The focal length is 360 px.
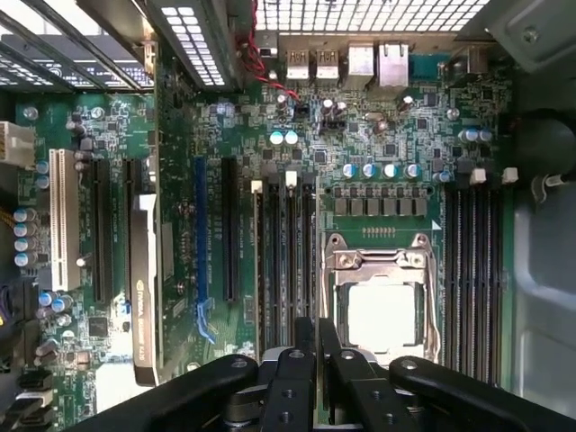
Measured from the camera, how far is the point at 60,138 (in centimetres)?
22.4

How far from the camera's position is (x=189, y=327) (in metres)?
0.198

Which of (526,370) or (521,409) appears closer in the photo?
(521,409)

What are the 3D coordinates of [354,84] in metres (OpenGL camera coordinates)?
(0.041, 0.083, -0.215)

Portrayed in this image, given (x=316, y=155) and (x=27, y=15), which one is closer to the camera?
(x=27, y=15)

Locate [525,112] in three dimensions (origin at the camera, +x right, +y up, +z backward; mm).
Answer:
(149, 67, -220)

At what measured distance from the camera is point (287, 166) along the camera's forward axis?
226mm

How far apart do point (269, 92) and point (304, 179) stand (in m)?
0.066

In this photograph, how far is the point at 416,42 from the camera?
7.88 inches

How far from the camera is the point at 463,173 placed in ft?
0.741

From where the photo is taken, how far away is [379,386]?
0.289ft

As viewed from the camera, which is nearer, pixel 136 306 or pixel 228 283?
pixel 136 306

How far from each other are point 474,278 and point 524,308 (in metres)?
0.036

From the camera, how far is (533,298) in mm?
220

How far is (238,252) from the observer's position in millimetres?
228

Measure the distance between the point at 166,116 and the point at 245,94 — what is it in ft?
0.248

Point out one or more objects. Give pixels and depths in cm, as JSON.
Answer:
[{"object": "CPU socket", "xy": [383, 306], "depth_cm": 22.5}, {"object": "graphics card", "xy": [143, 288], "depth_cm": 15.9}]
